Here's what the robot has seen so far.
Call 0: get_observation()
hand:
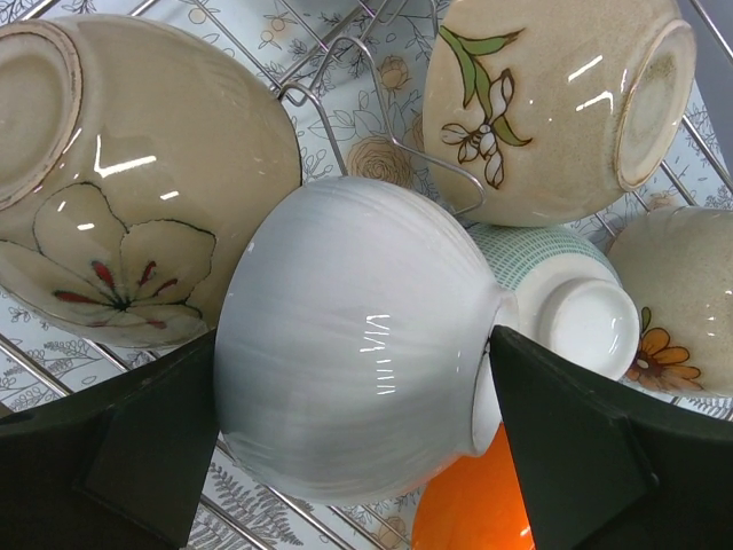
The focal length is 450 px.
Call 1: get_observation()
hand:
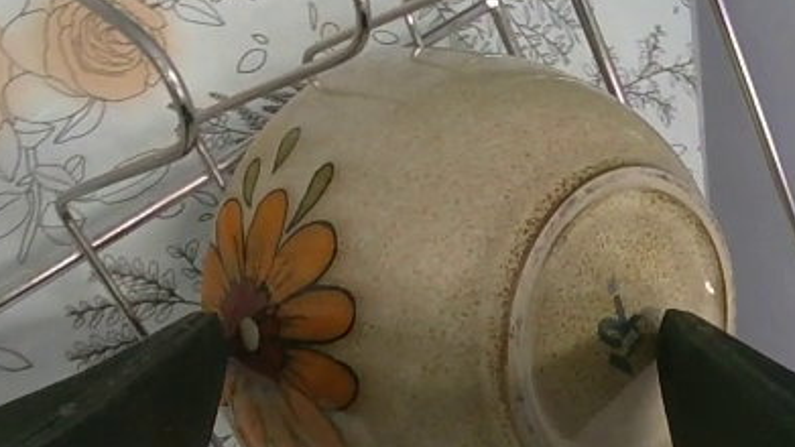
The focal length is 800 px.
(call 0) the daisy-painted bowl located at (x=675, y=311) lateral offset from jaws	Right by 6 in.
